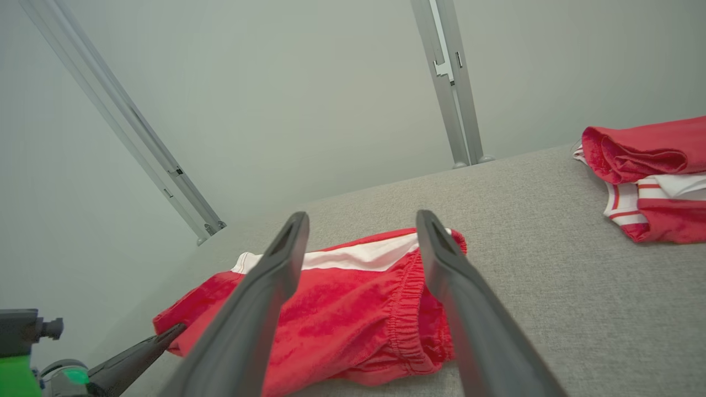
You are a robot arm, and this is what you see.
In the depth comparison of the pale wall at [304, 82] and the point at [302, 194], the closer one is the pale wall at [304, 82].
The distance from the point at [519, 218] to the pale wall at [304, 82] is 63.3 cm.
The point at [161, 194] has a depth from the camera of 94.2 cm.
Comparing how far the point at [461, 60] and the point at [124, 370] are from the camera, the farther is the point at [461, 60].
The estimated depth of the point at [519, 218] from the camera is 28.1 cm.
